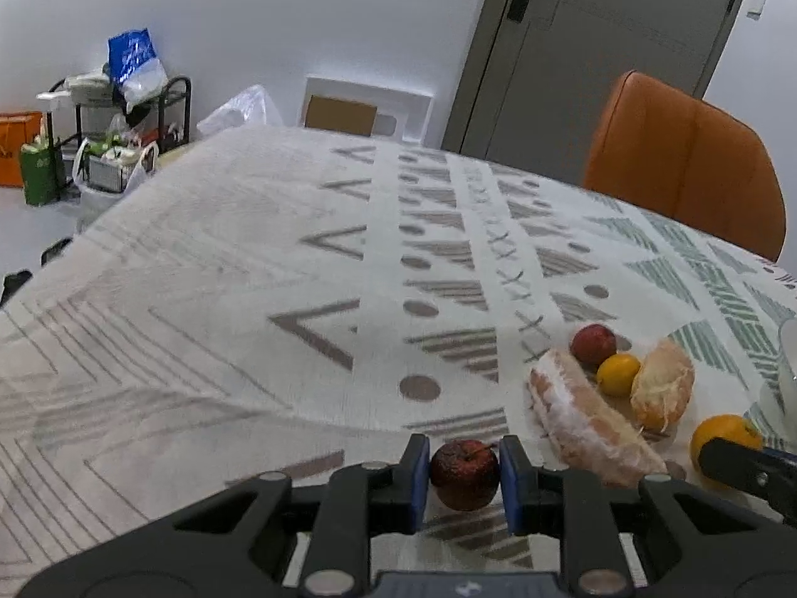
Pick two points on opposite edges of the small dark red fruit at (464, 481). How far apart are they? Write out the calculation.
Physical size ≈ 2.2 cm
Endpoints: (464, 439), (464, 511)
Size in pixels = 511 - 439 = 72 px
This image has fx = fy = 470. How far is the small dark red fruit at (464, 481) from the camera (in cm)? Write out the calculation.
Depth = focal length · physical size / size in pixels = 470 · 2.2 / 72 = 14.4 cm
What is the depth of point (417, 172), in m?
0.400
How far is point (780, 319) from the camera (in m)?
0.397
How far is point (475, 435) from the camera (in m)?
0.197
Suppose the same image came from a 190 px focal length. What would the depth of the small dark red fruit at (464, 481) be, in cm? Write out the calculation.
Depth = focal length · physical size / size in pixels = 190 · 2.2 / 72 = 5.8 cm
